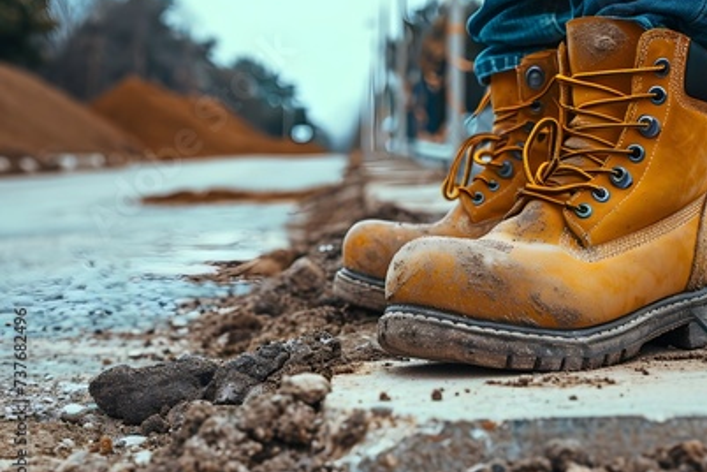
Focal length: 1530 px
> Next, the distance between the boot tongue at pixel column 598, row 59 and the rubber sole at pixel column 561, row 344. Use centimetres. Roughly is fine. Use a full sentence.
As the crow flies, the boot tongue at pixel column 598, row 59 to the rubber sole at pixel column 561, row 344 is 25 centimetres.
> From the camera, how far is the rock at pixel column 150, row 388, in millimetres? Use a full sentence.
The z-distance from the camera to the rock at pixel column 150, row 388 is 1251 millimetres.
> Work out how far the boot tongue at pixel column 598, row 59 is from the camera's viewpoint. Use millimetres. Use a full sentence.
The boot tongue at pixel column 598, row 59 has a depth from the camera of 1262 millimetres.
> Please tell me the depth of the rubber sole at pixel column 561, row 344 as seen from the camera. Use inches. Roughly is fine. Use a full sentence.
The camera sees the rubber sole at pixel column 561, row 344 at a depth of 46 inches.
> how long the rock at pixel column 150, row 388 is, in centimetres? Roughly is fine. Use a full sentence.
Physically, the rock at pixel column 150, row 388 is about 10 centimetres in length.
